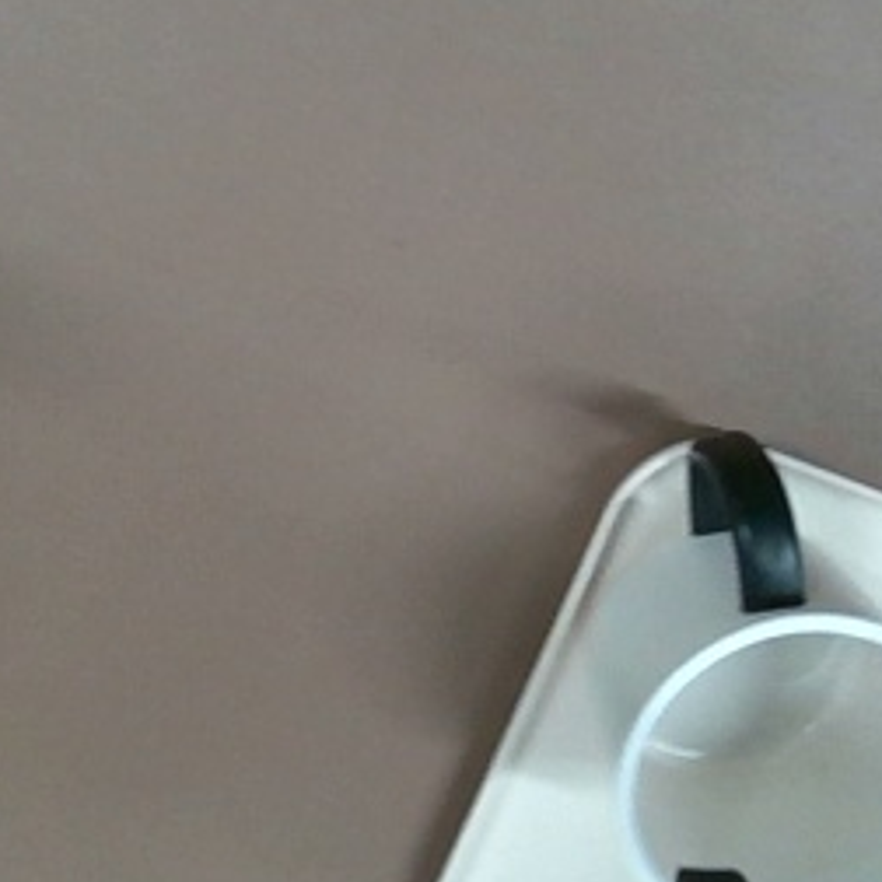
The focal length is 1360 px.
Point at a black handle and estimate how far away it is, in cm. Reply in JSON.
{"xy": [740, 498], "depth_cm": 33.3}
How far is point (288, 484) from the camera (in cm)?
40.8
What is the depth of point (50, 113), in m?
0.38
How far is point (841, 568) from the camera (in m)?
0.41
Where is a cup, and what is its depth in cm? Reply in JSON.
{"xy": [810, 754], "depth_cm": 40.8}
